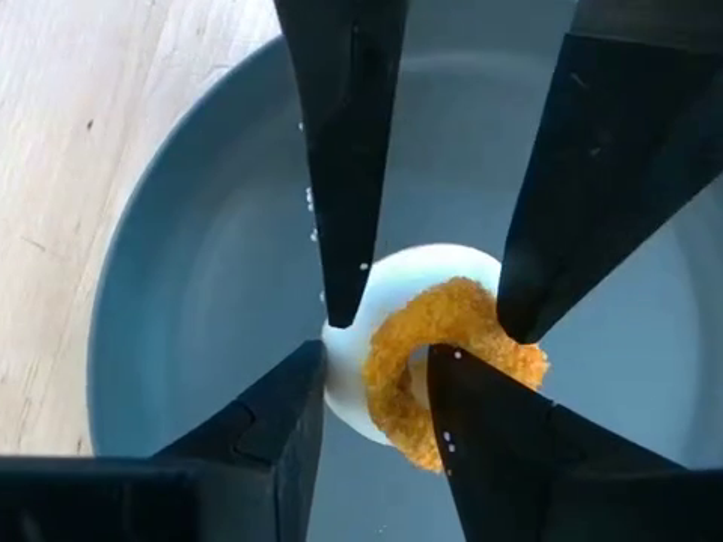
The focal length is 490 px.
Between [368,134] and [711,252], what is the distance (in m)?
0.155

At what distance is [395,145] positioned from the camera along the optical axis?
5.85 inches

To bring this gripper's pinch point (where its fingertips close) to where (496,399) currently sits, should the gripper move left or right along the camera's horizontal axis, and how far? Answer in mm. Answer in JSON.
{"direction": "right", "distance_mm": 20}

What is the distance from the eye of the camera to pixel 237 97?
12.5 cm

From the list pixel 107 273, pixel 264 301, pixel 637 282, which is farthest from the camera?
pixel 637 282

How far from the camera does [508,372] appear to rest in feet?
0.353

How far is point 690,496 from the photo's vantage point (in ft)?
0.138

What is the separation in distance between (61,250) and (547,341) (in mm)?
152

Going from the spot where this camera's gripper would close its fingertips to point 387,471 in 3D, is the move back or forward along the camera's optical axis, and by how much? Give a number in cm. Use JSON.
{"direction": "forward", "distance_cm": 3.8}

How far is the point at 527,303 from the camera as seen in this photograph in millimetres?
91

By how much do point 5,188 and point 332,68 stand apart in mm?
118

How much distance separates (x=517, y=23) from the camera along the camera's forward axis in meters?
0.138

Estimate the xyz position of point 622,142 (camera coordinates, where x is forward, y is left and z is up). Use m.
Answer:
(0.072, -0.037, 0.018)

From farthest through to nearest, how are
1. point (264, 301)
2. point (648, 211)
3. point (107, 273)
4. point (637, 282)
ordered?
point (637, 282)
point (264, 301)
point (107, 273)
point (648, 211)

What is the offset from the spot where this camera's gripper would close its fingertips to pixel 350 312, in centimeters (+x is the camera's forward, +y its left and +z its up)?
(-2.1, 0.2, 1.2)

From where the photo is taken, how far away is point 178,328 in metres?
0.131

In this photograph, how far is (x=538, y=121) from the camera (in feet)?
0.515

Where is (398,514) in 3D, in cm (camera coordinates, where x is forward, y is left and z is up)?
(14.8, -1.1, -7.4)

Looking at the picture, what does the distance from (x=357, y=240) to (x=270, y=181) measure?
67 millimetres

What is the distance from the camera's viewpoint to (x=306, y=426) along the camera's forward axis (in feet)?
0.252

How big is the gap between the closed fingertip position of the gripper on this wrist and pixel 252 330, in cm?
4.5

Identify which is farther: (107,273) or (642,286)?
(642,286)

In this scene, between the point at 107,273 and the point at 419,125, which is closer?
the point at 107,273

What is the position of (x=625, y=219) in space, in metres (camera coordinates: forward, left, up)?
(0.077, -0.040, 0.008)

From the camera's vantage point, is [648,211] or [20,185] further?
[20,185]
